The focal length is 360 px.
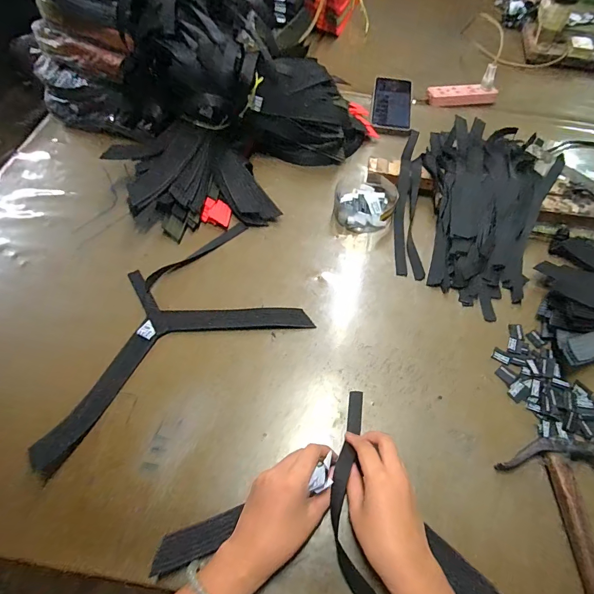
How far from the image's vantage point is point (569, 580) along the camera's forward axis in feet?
1.04

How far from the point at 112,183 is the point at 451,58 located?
2.759ft

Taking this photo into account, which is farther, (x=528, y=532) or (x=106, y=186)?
(x=106, y=186)

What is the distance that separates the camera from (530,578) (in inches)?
12.75

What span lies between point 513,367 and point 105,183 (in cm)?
68.7

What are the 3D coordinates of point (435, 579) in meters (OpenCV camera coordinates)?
(0.121, 0.247, 0.283)

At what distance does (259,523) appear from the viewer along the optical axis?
12.61 inches

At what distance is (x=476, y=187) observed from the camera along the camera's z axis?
0.54 m

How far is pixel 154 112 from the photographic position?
0.60 metres

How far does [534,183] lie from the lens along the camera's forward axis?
0.56m

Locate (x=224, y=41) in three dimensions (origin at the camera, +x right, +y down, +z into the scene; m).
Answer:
(-0.093, -0.340, 0.542)

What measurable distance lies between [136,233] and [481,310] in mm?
527

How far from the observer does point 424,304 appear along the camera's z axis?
51.0 cm

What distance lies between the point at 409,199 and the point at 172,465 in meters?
0.50

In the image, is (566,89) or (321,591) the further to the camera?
(566,89)

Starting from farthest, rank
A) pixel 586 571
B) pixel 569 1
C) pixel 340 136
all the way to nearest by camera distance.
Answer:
pixel 569 1 → pixel 340 136 → pixel 586 571

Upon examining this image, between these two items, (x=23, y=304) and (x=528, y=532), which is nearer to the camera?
(x=528, y=532)

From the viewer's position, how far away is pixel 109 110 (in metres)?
0.69

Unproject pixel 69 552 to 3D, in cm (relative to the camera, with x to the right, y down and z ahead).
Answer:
(-22.6, 26.0, 37.1)

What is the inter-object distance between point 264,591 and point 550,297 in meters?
0.51

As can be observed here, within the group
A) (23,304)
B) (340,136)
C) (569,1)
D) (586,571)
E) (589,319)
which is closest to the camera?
(586,571)

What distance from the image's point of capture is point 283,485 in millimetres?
327

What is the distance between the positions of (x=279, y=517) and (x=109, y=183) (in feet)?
1.92
